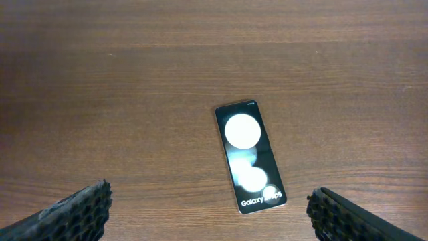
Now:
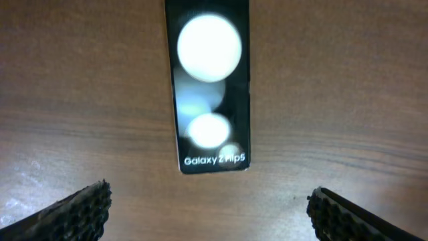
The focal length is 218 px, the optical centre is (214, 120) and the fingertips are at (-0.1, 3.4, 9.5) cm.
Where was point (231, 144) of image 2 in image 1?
[269, 185]
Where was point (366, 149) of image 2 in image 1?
[364, 176]
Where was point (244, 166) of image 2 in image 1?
[283, 201]
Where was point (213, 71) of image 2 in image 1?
[247, 142]
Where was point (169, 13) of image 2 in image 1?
[218, 117]
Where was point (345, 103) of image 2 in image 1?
[333, 147]
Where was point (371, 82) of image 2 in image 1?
[343, 132]
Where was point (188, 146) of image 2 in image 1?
[242, 192]
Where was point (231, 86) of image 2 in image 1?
[259, 149]
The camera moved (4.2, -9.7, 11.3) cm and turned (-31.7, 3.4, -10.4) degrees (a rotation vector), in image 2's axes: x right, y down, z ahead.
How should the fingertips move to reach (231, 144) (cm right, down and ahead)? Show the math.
Same point in image 1: (269, 185)
Lens distortion: small
With the camera's turn undone = (269, 185) rotated by (31.7, -3.4, 10.4) degrees = (253, 69)
Shift in y = 69 - 144 = -75 px
Pixels from centre = 69 - 120 = -51 px
Depth = (focal length * move down - pixels from centre * move ahead) / shift = (218 * (-9.7) - (-51) * 11.3) / (-75) = (-2114.6 - (-576.3)) / (-75) = -1538.3 / (-75) = 20.5 cm
Right of the camera = (x - centre x) * depth / focal length = (231 - 214) * 20.5 / 218 = 1.6 cm
Down from the camera = (y - centre y) * depth / focal length = (144 - 120) * 20.5 / 218 = 2.3 cm
Offset = (right, down, depth) - fingertips = (1.6, 2.3, 20.5) - (-0.1, 3.4, 9.5) = (1.7, -1.1, 11.0) cm
Between the fingers? no
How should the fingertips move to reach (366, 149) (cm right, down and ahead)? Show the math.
Same point in image 1: (364, 176)
Lens distortion: small
With the camera's turn undone = (364, 176) rotated by (31.7, -3.4, 10.4) degrees = (342, 77)
Shift in y = 77 - 149 = -72 px
Pixels from centre = 77 - 120 = -43 px
Depth = (focal length * move down - pixels from centre * move ahead) / shift = (218 * (-9.7) - (-43) * 11.3) / (-72) = (-2114.6 - (-485.9)) / (-72) = -1628.7 / (-72) = 22.6 cm
Right of the camera ≈ 16.0 cm
Down from the camera ≈ 3.0 cm
Offset = (right, down, depth) - fingertips = (16.0, 3.0, 22.6) - (-0.1, 3.4, 9.5) = (16.1, -0.4, 13.1) cm
Between the fingers? no
